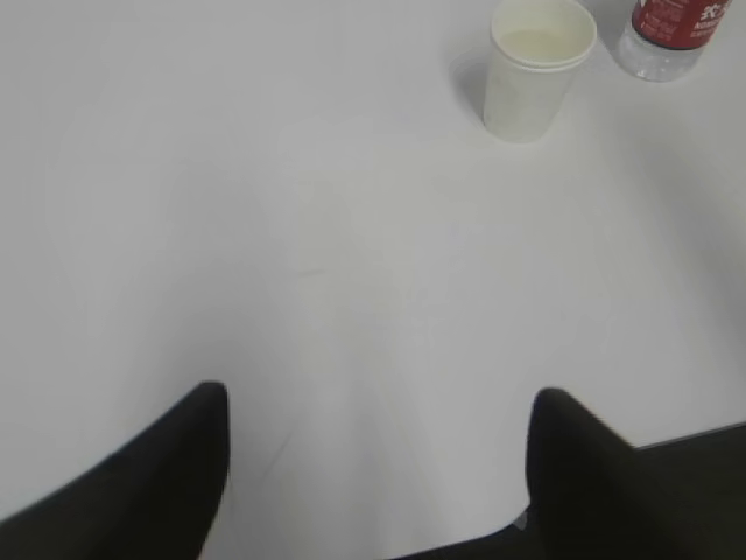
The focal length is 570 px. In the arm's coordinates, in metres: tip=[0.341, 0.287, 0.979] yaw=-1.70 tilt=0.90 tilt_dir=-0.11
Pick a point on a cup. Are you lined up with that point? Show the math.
Cup: at (542, 37)
Going straight down, the gripper lands at: (383, 528)
Offset right in the image ≈ 0.105 m
Offset up in the image ≈ 0.294 m
Image right, in the arm's axes = (cos(yaw), sin(yaw)) = (cos(-1.70), sin(-1.70)) = (-0.129, -0.992)
Image up, in the arm's axes = (-sin(yaw), cos(yaw)) = (0.992, -0.129)
Move = offset right · image right + offset up · image up = 0.105 · (-0.129, -0.992) + 0.294 · (0.992, -0.129) = (0.278, -0.142) m
New position = tip + move = (0.341, 0.287) + (0.278, -0.142) = (0.619, 0.145) m
Length of the move = √(0.278² + (-0.142)²) = 0.312 m
Lined up (within 0.02 m)? 0.312 ≥ 0.02, so no
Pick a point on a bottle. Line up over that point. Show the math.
Bottle: at (664, 40)
Going straight down, the gripper lands at: (383, 528)
Offset right in the image ≈ 0.209 m
Offset up in the image ≈ 0.332 m
Image right, in the arm's axes = (cos(yaw), sin(yaw)) = (cos(-1.70), sin(-1.70)) = (-0.129, -0.992)
Image up, in the arm's axes = (-sin(yaw), cos(yaw)) = (0.992, -0.129)
Move = offset right · image right + offset up · image up = 0.209 · (-0.129, -0.992) + 0.332 · (0.992, -0.129) = (0.302, -0.250) m
New position = tip + move = (0.341, 0.287) + (0.302, -0.250) = (0.643, 0.037) m
Length of the move = √(0.302² + (-0.250)²) = 0.392 m
Lined up to begin with (within 0.02 m)? 0.392 ≥ 0.02, so no
